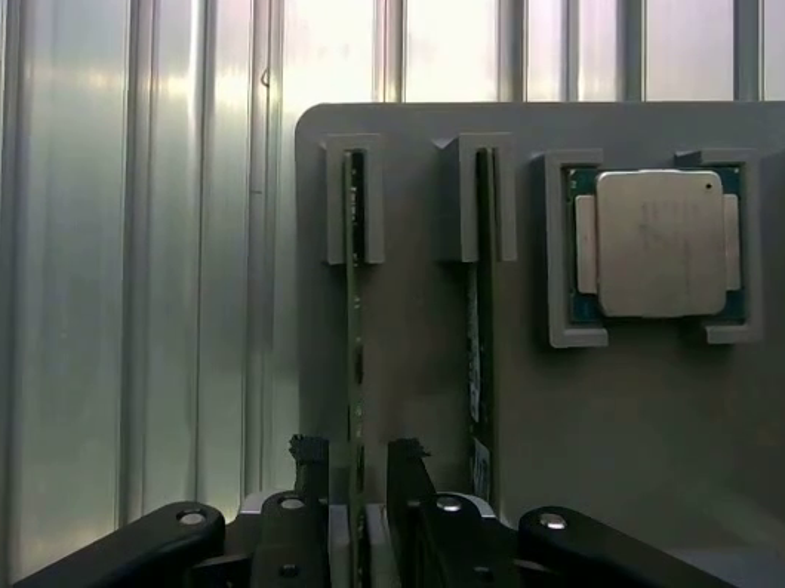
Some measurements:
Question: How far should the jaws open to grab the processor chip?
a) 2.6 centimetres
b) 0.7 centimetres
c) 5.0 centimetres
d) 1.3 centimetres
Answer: c

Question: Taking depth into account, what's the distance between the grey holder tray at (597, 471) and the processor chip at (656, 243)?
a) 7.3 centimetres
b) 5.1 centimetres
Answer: a

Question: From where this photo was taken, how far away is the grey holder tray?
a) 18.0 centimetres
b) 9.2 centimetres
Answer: a

